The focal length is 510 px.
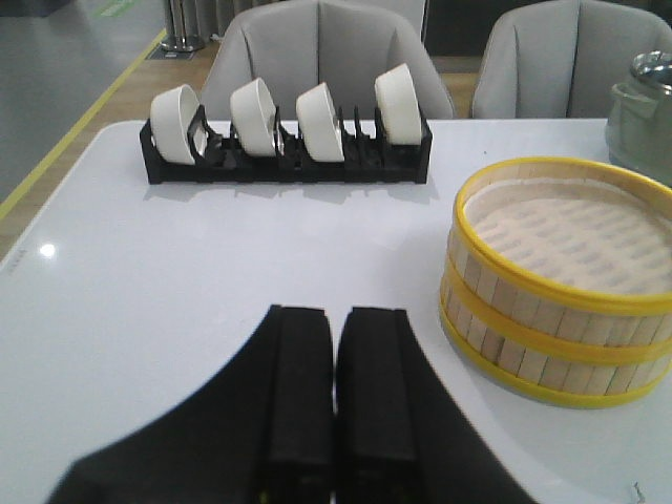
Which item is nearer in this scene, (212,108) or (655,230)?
(655,230)

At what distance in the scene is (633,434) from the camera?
427 mm

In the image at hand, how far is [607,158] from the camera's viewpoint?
833 millimetres

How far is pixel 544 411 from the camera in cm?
44.5

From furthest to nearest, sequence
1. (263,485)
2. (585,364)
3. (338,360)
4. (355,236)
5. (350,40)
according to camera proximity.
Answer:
(350,40) → (355,236) → (585,364) → (338,360) → (263,485)

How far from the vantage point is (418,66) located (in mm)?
983

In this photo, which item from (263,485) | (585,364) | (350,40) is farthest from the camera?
(350,40)

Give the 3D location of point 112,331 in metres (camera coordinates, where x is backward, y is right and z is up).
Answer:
(-0.512, -0.221, -0.101)

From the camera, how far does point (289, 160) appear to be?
0.750 meters

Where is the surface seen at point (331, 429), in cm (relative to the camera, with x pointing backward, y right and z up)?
(-7.9, -0.1, -3.1)

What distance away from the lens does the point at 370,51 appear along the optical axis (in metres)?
1.014

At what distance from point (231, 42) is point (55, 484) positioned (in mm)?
805

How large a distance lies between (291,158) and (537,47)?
2.047ft

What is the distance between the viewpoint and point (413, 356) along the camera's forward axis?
0.097m

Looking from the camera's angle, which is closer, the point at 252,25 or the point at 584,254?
the point at 584,254

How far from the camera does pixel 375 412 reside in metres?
0.081

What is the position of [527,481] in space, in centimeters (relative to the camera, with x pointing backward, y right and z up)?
(-39.4, 14.5, -19.2)

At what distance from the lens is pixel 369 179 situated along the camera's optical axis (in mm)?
750

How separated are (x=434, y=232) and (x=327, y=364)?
1.898ft

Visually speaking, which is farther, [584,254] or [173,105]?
[173,105]

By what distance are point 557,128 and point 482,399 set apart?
24.85 inches

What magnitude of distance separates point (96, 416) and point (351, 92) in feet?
2.563

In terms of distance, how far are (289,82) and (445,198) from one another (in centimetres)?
46.8
